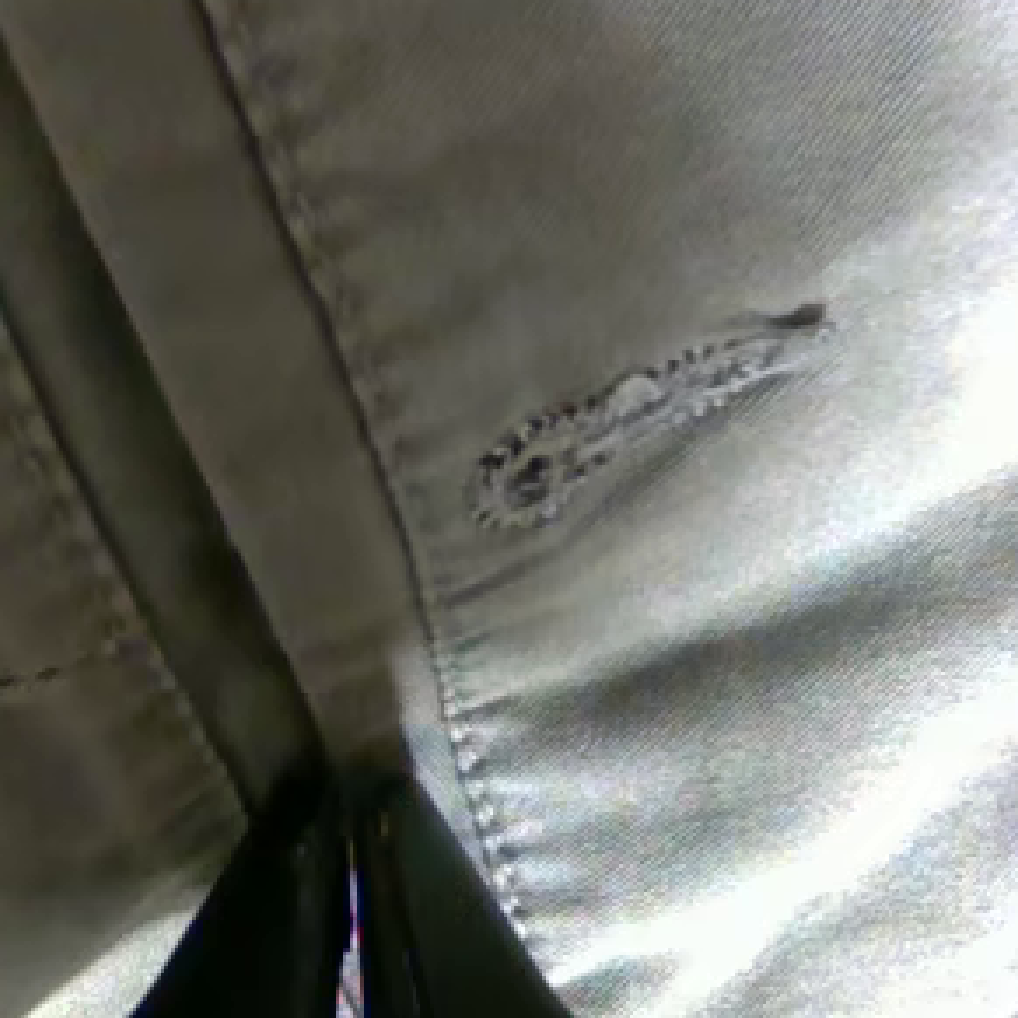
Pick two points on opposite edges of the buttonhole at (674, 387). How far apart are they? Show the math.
Physical size ≈ 2.8 cm
Edge pixels: (470, 509), (813, 305)
Apparent size = sqrt((813 - 470)^2 + (509 - 305)^2) = 399 px
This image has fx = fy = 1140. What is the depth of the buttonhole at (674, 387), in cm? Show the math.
Depth = focal length * physical size / apparent size = 1140 * 2.8 / 399 = 8.0 cm
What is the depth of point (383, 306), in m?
0.076
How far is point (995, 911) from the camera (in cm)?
10.5
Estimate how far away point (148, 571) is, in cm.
8.3
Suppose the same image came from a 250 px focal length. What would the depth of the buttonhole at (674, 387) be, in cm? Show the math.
Depth = focal length * physical size / apparent size = 250 * 2.8 / 399 = 1.8 cm
